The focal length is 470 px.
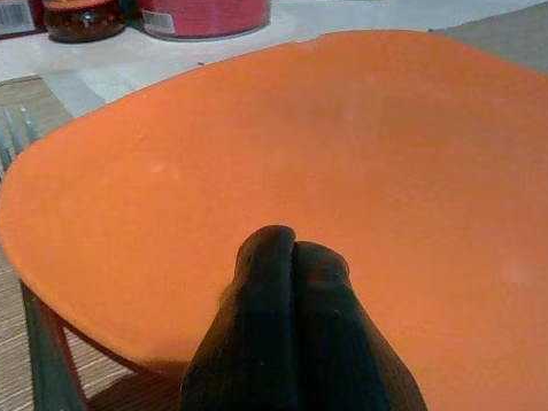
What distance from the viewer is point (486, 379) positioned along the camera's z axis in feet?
0.345

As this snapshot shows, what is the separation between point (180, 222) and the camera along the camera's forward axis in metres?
0.154

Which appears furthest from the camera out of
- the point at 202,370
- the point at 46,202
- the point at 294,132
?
the point at 294,132

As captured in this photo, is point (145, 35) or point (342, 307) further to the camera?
point (145, 35)

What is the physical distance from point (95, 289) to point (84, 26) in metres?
0.293

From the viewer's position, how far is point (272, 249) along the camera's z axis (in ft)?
0.285

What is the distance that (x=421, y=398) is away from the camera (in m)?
0.065

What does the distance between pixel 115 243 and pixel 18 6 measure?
12.72 inches

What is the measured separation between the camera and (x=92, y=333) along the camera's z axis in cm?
11.5

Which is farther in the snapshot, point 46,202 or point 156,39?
point 156,39

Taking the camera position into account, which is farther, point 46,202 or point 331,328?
point 46,202

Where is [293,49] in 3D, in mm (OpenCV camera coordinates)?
(10, -83, 249)

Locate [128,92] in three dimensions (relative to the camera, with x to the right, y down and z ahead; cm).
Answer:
(-8.6, -6.7, 27.0)

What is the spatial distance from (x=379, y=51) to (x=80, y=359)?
0.207 m

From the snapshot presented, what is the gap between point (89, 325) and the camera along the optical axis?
116 mm

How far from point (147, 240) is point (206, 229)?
1.9 cm

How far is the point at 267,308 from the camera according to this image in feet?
0.229

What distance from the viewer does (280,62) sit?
246 mm

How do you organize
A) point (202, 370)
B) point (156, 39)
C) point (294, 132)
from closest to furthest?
point (202, 370)
point (294, 132)
point (156, 39)

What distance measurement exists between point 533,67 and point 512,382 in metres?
0.231

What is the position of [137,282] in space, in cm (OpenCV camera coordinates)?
(-4.0, 2.2, 13.1)

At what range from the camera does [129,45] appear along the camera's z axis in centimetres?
35.0

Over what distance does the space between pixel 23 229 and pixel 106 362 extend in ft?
0.182
